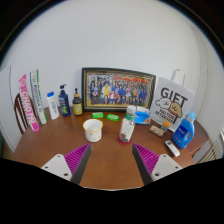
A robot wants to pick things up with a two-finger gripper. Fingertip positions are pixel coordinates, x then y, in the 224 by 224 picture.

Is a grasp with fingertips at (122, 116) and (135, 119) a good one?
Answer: No

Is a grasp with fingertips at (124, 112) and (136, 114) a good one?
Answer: Yes

